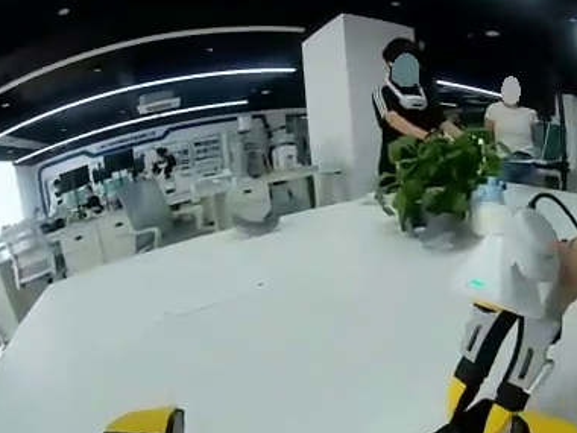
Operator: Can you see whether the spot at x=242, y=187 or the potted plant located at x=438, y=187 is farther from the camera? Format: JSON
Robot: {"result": "spot at x=242, y=187"}
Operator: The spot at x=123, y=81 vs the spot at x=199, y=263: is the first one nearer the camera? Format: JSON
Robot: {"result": false}
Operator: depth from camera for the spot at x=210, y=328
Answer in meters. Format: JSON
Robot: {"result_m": 0.51}
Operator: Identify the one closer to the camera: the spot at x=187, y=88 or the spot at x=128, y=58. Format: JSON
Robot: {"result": "spot at x=128, y=58"}
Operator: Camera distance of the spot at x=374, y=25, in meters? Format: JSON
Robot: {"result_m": 2.92}
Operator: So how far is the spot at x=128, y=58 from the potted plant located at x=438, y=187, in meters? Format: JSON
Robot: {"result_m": 4.43}
